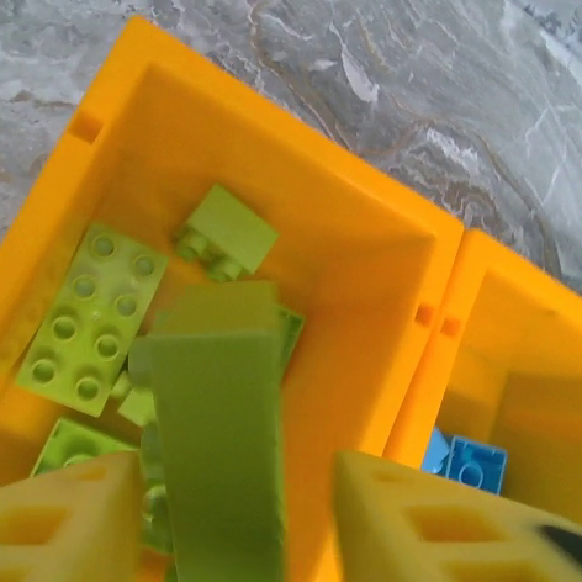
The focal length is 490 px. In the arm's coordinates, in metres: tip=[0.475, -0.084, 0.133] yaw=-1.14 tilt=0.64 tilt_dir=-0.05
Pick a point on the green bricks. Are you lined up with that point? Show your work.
Green bricks: at (91, 323)
Spot straight below the gripper: (237, 478)
Error right in the picture ≈ -0.024 m
Error up in the picture ≈ 0.034 m
Picture right, in the arm's axes = (cos(yaw), sin(yaw)) = (cos(-1.14), sin(-1.14)) = (0.418, -0.909)
Picture up, in the arm's axes = (-sin(yaw), cos(yaw)) = (0.909, 0.418)
Move = error right * picture right + error up * picture up = -0.024 * (0.418, -0.909) + 0.034 * (0.909, 0.418) = (0.021, 0.036) m
New position = tip + move = (0.475, -0.084) + (0.021, 0.036) = (0.496, -0.048) m
Length of the move = sqrt(0.021^2 + 0.036^2) = 0.042 m
Lined up (within 0.02 m)? 0.042 >= 0.02, so no
